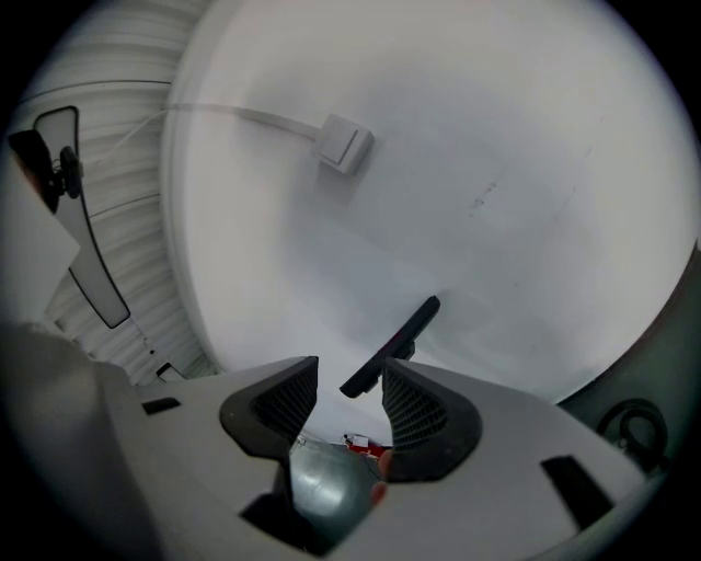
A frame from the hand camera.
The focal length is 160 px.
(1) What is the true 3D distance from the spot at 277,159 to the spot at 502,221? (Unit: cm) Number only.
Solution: 51.6
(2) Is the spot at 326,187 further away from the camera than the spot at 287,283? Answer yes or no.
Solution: No
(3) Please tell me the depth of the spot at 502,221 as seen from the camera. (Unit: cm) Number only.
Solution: 23.5
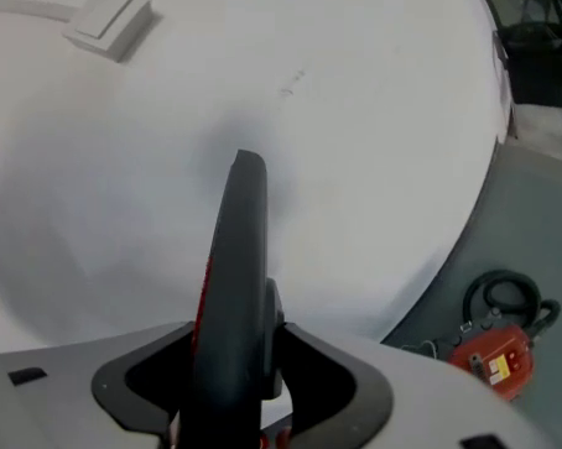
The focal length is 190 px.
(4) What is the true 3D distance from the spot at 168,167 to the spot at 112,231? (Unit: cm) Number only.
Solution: 13.1
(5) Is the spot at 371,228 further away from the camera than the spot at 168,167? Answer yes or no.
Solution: Yes
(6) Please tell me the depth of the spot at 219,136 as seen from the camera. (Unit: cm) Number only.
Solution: 23.7
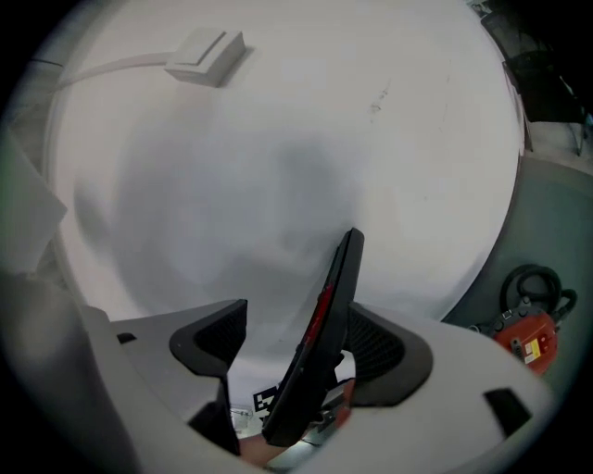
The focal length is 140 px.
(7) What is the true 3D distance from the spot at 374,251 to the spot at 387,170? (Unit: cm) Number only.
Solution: 13.7
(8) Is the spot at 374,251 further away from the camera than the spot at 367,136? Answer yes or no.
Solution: Yes
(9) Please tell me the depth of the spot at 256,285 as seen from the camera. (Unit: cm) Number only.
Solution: 24.1
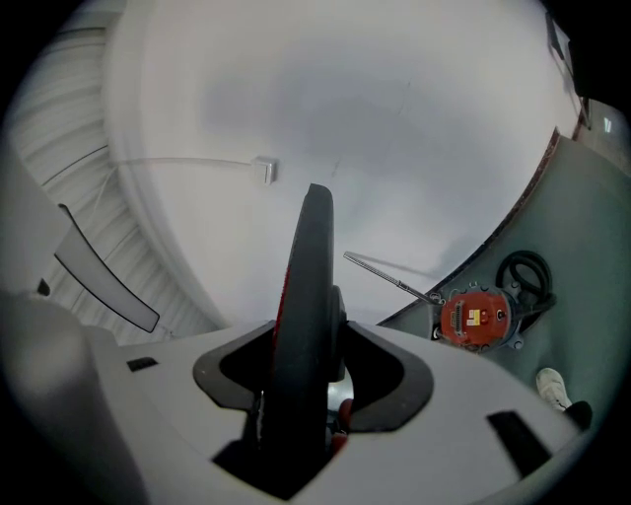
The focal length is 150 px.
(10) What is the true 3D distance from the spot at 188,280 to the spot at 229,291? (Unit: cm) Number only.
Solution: 69.9
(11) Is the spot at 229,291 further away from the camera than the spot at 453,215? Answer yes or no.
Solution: Yes
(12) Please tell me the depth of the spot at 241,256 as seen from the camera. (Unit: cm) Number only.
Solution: 103.0
